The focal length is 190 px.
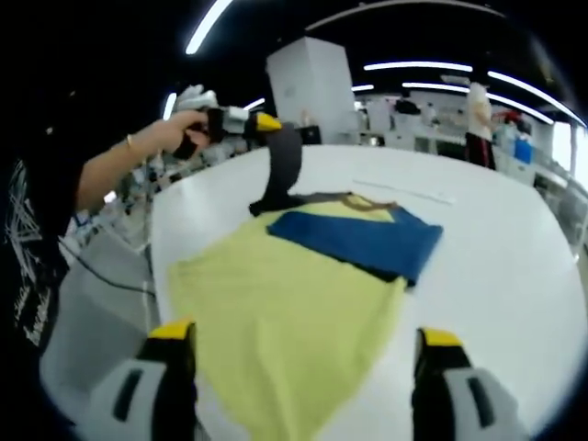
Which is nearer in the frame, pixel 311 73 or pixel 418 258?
pixel 418 258

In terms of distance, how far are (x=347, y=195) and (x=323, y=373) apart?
38.3cm

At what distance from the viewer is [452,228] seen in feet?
0.914

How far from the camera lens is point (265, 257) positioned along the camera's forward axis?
1.003 feet

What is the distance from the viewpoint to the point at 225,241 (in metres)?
0.369

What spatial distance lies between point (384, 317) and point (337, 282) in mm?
77

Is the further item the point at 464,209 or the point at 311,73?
the point at 311,73

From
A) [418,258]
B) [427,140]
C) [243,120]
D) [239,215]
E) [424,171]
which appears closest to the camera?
[418,258]

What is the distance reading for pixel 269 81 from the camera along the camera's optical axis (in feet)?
8.476

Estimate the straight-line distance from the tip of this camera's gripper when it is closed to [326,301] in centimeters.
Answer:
9.0

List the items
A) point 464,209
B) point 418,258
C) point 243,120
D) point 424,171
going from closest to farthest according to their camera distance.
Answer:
point 418,258 < point 243,120 < point 464,209 < point 424,171

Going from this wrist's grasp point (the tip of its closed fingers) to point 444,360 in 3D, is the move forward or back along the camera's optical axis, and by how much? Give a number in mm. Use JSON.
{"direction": "back", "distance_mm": 73}

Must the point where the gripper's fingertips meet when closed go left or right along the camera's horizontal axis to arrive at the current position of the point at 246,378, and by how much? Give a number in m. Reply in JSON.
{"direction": "left", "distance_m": 0.065}

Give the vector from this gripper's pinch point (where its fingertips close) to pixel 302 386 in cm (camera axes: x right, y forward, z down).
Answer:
(-1.0, 0.7, 7.6)

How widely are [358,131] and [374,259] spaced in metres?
2.686

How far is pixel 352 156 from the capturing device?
847mm

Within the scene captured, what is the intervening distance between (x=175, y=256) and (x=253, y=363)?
0.318 meters

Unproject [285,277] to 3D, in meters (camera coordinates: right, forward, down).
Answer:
(-0.023, 0.261, 0.053)

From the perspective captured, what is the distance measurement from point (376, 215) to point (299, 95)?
3.044m

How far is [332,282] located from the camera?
237mm

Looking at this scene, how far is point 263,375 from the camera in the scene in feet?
0.488

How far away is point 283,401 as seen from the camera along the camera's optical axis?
123 millimetres

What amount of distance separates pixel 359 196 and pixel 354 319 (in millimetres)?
307

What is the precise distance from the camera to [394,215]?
334 mm

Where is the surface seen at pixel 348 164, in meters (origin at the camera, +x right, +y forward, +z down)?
(0.187, 0.716, -0.294)

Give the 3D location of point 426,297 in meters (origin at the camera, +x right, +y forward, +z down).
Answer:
(0.149, 0.188, 0.070)

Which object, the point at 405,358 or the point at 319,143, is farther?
the point at 319,143
